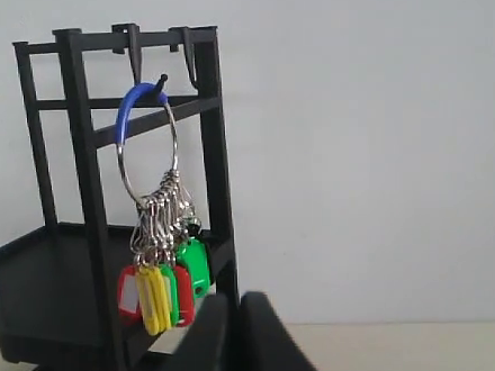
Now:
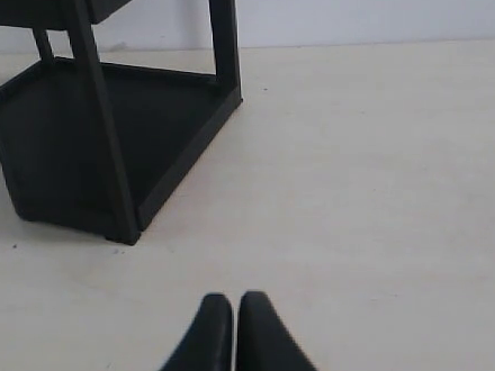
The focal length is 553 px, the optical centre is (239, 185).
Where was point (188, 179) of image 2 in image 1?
out of view
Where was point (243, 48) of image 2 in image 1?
hidden
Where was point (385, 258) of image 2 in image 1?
out of view
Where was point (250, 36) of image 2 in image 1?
hidden
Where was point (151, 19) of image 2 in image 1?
hidden
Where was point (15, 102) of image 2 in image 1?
out of view
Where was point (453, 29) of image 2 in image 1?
[431, 313]
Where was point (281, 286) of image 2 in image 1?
out of view
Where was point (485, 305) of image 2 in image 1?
out of view
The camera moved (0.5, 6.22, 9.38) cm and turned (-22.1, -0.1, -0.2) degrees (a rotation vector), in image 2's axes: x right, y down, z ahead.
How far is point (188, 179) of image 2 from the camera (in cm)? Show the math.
In image 1: out of view, so can't triangulate
Depth: about 46.6 cm
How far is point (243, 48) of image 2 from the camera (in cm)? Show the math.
In image 1: hidden, so can't triangulate
Depth: about 68.5 cm
